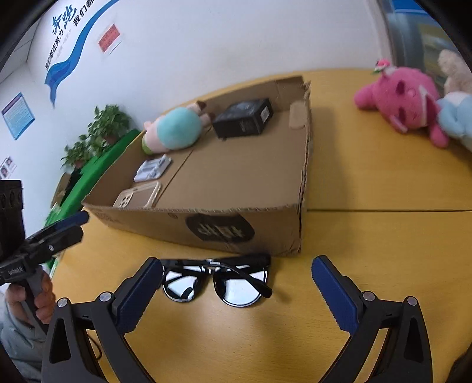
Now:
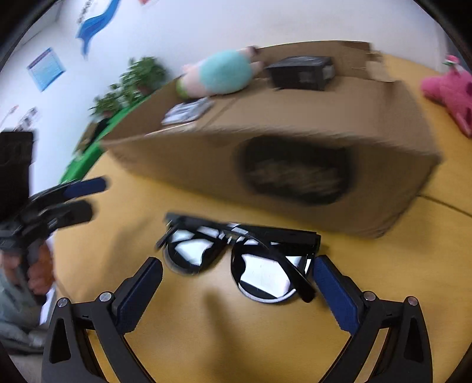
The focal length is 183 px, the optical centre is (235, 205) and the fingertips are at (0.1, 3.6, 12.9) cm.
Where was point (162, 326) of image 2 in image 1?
[171, 345]
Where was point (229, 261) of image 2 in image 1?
[212, 285]
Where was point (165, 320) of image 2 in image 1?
[172, 340]
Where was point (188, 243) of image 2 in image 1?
[179, 279]
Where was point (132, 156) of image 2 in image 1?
[113, 217]
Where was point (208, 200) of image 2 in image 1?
[180, 249]
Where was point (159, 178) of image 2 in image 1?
[139, 233]
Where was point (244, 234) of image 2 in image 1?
[218, 265]
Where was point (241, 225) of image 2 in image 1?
[214, 259]
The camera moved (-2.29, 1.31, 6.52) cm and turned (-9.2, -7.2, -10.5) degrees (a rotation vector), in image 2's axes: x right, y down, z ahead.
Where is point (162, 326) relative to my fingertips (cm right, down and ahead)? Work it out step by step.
Match in image 1: (171, 345)
Lens distortion: too large to triangulate
Depth by eye ≈ 11.2 cm
Right of the camera ≈ -5.8 cm
Down from the camera ≈ 9.5 cm
From the fingertips = (right, down, depth) - fingertips = (-5.8, 9.5, 11.2) - (0.1, 3.6, 12.9) = (-5.9, 5.9, -1.7) cm
If I closed now, would that point be between the fingertips? no
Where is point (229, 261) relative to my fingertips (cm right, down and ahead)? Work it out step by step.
Match in image 1: (212, 285)
Lens distortion: too large to triangulate
Depth by eye ≈ 12.9 cm
Right of the camera ≈ -0.5 cm
Down from the camera ≈ 4.1 cm
From the fingertips = (right, down, depth) - fingertips = (-0.5, 4.1, 12.9) - (0.1, 3.6, 12.9) = (-0.6, 0.5, 0.0) cm
If I closed now, would that point be between the fingertips? yes
